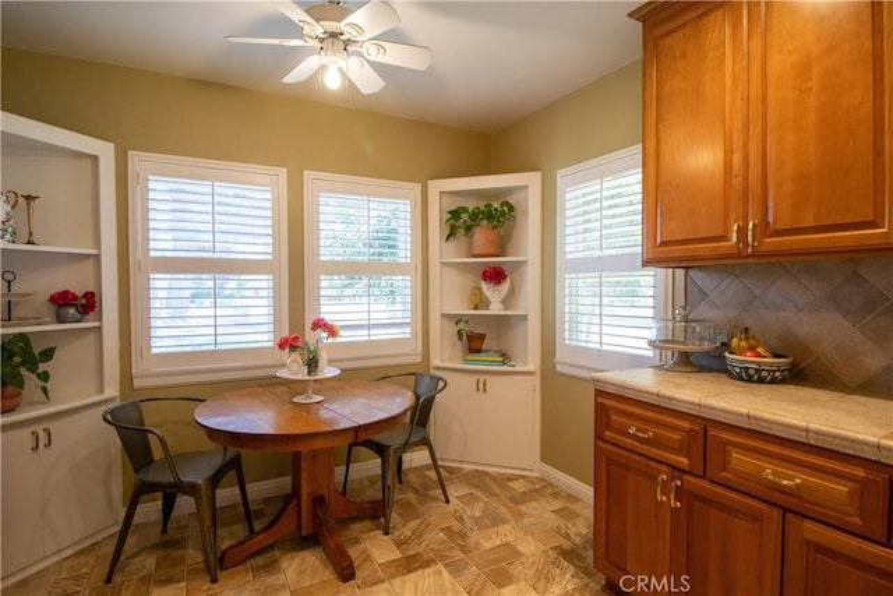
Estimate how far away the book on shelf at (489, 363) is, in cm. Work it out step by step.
Opposite edges: (464, 362), (515, 364)
True size ≈ 38.9 cm
Size in pixels = √((515 - 464)² + (364 - 362)²) = 51 px
Focal length ≈ 450 px
Depth = focal length × true size / size in pixels = 450 × 38.9 / 51 = 343.2 cm
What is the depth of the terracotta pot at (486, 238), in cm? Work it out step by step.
Opposite edges: (486, 224), (486, 257)
True size ≈ 24.9 cm
Size in pixels = 257 - 224 = 33 px
Depth = focal length × true size / size in pixels = 450 × 24.9 / 33 = 339.5 cm
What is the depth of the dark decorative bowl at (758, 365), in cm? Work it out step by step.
Opposite edges: (725, 365), (792, 368)
True size ≈ 26.0 cm
Size in pixels = √((792 - 725)² + (368 - 365)²) = 67 px
Depth = focal length × true size / size in pixels = 450 × 26.0 / 67 = 174.6 cm
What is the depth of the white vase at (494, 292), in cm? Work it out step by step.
Opposite edges: (502, 281), (502, 310)
True size ≈ 22.1 cm
Size in pixels = 310 - 281 = 29 px
Depth = focal length × true size / size in pixels = 450 × 22.1 / 29 = 342.9 cm
